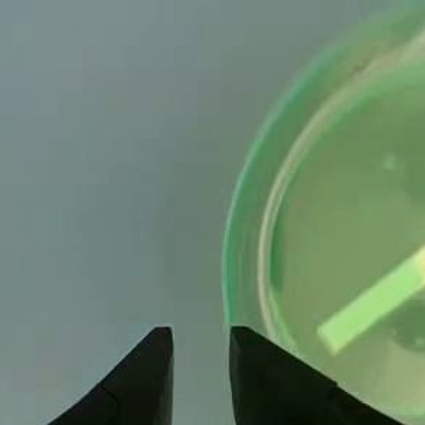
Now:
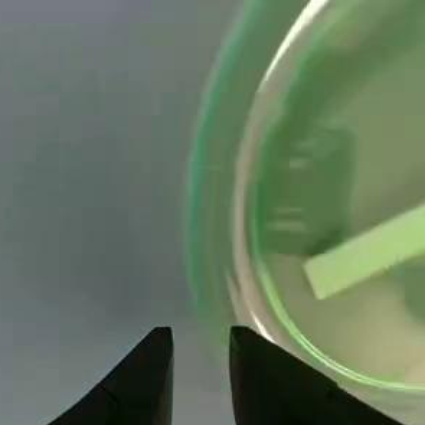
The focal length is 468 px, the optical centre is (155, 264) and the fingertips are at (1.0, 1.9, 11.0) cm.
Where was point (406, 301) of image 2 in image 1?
[404, 343]
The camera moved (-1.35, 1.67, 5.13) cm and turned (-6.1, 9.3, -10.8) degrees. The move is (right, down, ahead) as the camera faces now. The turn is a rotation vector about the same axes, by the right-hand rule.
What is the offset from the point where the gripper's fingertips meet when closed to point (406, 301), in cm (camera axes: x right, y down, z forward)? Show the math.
Match in image 1: (404, 343)
Lens distortion: small
Without the rotation = (404, 343) rotated by (6.1, -9.3, 10.8) degrees = (298, 324)
Disparity in x = 298 - 406 = -108 px
Pixels from centre = 298 - 155 = 143 px
Depth = (focal length * move right - pixels from centre * move ahead) / disparity = (468 * (-1.35) - 143 * 5.13) / (-108) = (-631.8 - 733.59) / (-108) = -1365.39 / (-108) = 12.6 cm
Right of the camera = (x - centre x) * depth / focal length = (406 - 155) * 12.6 / 468 = 6.8 cm
Down from the camera = (y - centre y) * depth / focal length = (301 - 264) * 12.6 / 468 = 1.0 cm
From the fingertips = (right, down, depth) - fingertips = (6.8, 1.0, 12.6) - (1.0, 1.9, 11.0) = (5.8, -0.9, 1.6) cm
If I closed now, would that point be between the fingertips? no
